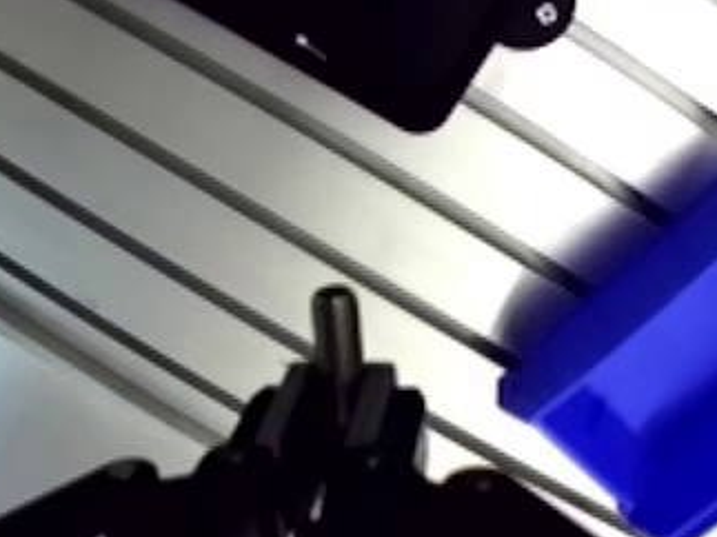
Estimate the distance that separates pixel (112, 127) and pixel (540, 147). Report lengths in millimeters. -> 209mm
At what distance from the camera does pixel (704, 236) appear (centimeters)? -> 32.6cm
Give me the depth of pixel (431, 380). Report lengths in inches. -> 16.5in
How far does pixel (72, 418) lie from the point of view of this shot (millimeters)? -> 458mm
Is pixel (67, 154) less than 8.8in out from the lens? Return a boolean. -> false
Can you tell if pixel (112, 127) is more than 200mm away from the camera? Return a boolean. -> true
